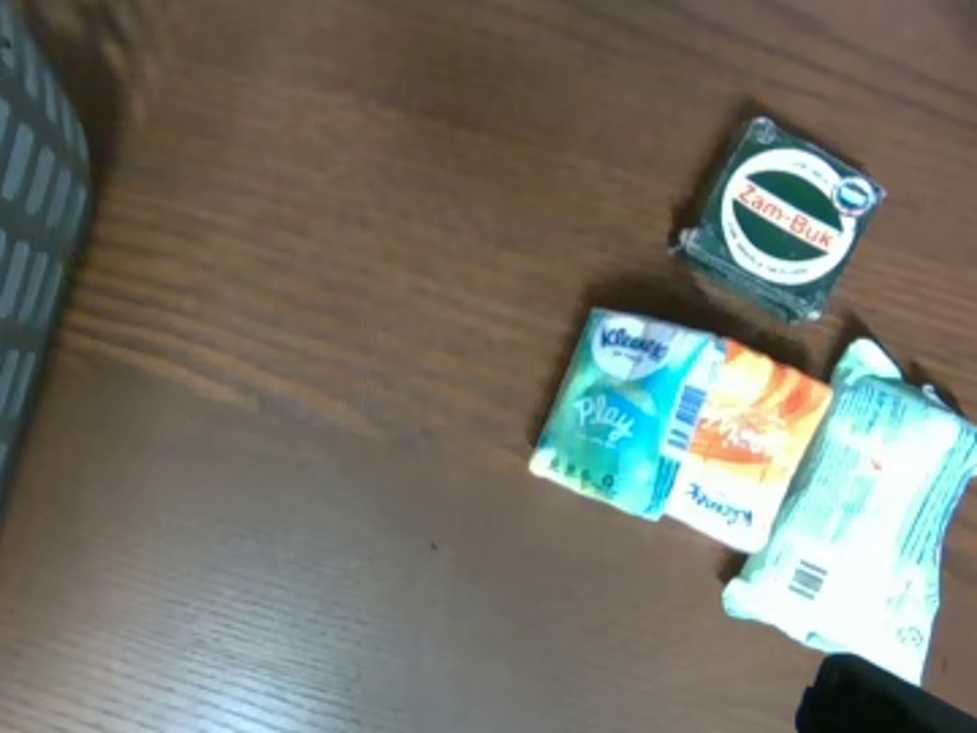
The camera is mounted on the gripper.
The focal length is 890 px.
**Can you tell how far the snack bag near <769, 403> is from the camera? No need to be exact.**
351 millimetres

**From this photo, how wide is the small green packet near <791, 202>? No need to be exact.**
63 millimetres

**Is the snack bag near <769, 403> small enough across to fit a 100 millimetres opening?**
yes

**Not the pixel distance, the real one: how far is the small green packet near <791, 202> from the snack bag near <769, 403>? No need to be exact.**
83 millimetres

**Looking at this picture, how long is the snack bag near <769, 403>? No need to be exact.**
73 millimetres

